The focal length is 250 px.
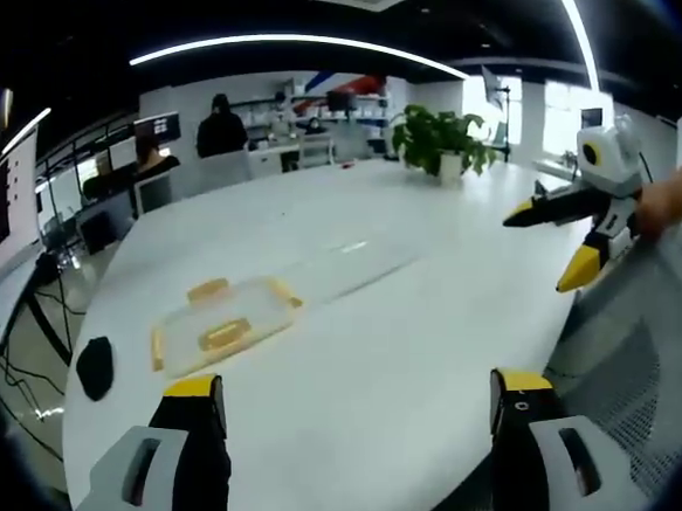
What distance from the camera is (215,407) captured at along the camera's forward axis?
0.075 m

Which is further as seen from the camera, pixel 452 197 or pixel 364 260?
pixel 452 197

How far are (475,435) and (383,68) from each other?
6291mm

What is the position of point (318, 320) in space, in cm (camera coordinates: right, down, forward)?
(-2.5, 7.3, 27.2)

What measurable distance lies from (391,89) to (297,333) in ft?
21.299

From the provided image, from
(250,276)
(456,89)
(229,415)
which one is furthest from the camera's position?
(456,89)

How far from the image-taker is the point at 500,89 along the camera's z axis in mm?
1521

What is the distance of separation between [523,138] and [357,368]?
18.825ft

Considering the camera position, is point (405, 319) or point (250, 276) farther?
point (250, 276)

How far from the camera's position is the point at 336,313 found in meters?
0.280

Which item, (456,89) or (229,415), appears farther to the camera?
(456,89)

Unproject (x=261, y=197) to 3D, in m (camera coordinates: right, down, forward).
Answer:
(-0.260, -0.189, 0.765)

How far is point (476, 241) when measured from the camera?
417 millimetres

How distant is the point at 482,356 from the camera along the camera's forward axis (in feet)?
0.670

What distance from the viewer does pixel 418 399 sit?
0.177 meters

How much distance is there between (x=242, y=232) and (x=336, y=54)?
17.520 feet

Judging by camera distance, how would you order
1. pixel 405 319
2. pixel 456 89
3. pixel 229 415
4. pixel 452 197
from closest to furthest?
pixel 229 415
pixel 405 319
pixel 452 197
pixel 456 89

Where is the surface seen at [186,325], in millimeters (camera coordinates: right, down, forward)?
(-199, 87, 264)

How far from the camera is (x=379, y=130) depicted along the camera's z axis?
540.2cm

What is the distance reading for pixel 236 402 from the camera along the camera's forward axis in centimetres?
17.9

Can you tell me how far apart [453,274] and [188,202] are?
950 millimetres

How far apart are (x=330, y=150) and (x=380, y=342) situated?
317.4cm

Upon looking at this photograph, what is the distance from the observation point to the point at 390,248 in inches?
16.11
